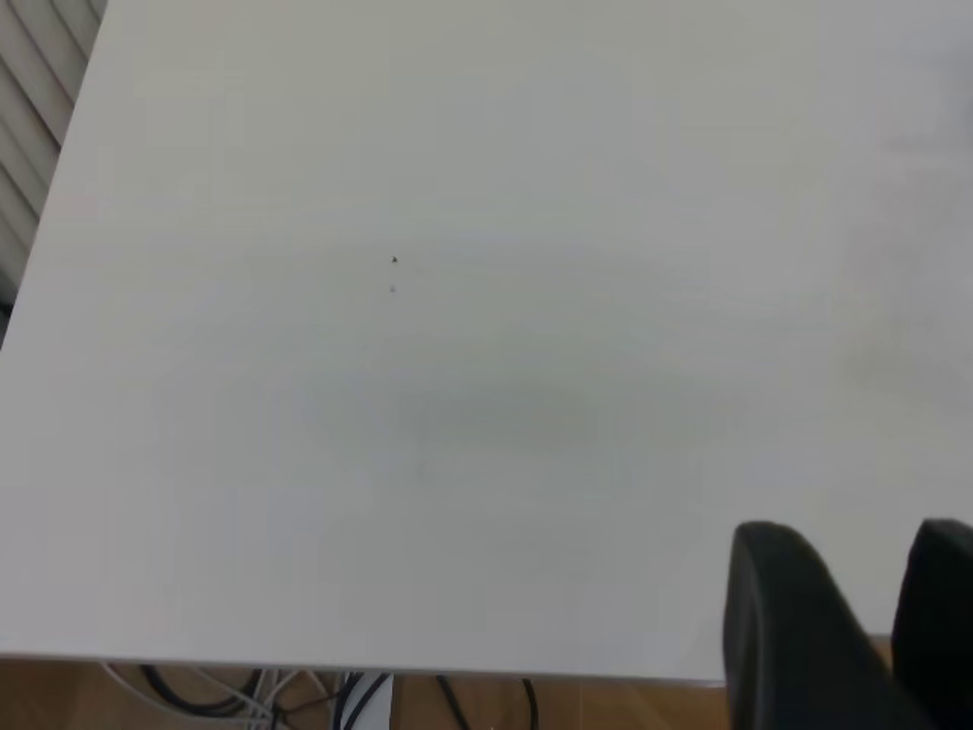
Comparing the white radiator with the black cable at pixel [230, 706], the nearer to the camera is the white radiator.
